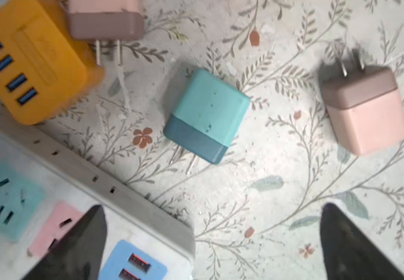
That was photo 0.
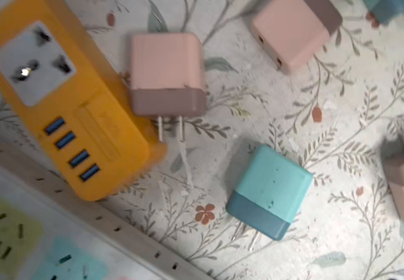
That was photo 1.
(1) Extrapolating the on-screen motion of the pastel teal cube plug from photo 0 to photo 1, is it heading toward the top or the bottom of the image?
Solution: The bottom.
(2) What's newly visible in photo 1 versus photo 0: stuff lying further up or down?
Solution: Up.
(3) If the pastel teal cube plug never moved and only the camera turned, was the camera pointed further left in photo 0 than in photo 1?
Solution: No.
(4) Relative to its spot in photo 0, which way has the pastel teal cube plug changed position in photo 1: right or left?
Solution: Right.
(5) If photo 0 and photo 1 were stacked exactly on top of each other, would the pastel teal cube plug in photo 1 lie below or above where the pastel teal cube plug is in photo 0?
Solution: Below.
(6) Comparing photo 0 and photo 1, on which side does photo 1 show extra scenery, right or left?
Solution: Left.
